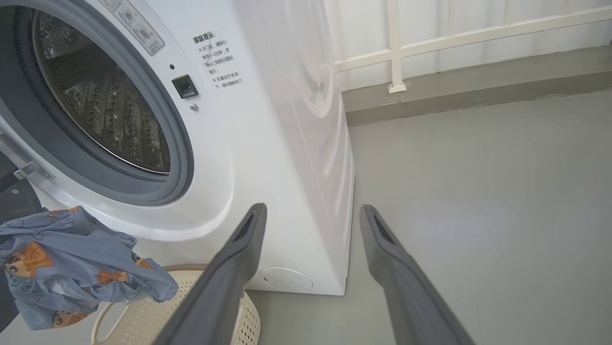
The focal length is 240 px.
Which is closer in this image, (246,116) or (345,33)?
(246,116)

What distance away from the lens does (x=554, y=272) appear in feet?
1.292

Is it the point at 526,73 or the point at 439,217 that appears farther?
the point at 526,73

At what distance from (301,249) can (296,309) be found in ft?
0.639

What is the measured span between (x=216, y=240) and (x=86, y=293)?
178 mm

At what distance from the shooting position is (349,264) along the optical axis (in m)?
0.527

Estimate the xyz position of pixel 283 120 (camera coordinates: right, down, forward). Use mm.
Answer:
(-23, -54, 249)

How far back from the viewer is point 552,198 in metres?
0.502

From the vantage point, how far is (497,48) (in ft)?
3.078

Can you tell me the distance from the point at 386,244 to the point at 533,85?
3.581ft

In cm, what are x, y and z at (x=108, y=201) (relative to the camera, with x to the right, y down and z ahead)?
(-36.3, 5.3, 42.7)

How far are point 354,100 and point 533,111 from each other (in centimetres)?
62.3

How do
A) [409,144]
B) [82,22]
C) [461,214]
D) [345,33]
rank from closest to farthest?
[82,22]
[461,214]
[409,144]
[345,33]

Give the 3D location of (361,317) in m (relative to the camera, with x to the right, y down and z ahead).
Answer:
(0.104, 0.268, 0.436)

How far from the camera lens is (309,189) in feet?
1.022

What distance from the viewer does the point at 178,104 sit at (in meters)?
0.266

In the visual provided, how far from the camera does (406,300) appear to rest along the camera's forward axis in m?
0.064

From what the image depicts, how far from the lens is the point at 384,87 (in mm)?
1055

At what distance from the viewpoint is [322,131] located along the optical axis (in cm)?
39.1

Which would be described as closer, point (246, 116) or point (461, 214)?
point (246, 116)

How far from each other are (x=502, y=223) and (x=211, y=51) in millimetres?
622

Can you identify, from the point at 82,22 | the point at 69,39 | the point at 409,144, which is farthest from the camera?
the point at 409,144

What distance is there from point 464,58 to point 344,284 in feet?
3.520
